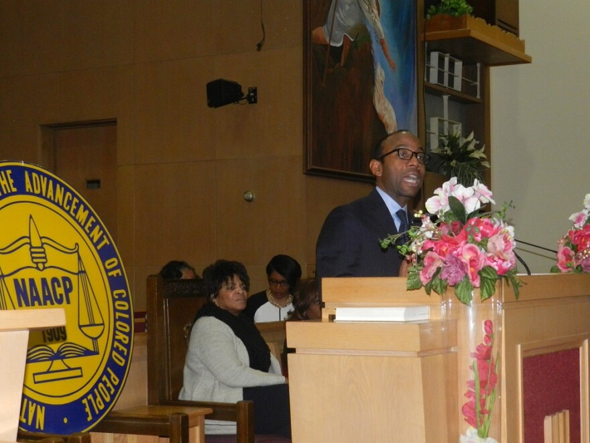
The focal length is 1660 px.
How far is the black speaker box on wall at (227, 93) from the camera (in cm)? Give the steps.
Edge pixels: (205, 93), (243, 93)
True size ≈ 26.8 cm
Apparent size = 243 − 205 = 38 px
Distance = focal length × true size / apparent size = 1660 × 26.8 / 38 = 1170.7 cm
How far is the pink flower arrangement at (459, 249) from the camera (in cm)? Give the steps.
Edge pixels: (380, 242), (515, 242)
True size ≈ 28.8 cm
Apparent size = 515 − 380 = 135 px
Distance = focal length × true size / apparent size = 1660 × 28.8 / 135 = 354.1 cm
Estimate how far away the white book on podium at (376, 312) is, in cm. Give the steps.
Edge pixels: (334, 315), (429, 314)
True size ≈ 19.8 cm
Apparent size = √((429 − 334)² + (315 − 314)²) = 95 px
Distance = focal length × true size / apparent size = 1660 × 19.8 / 95 = 346.0 cm
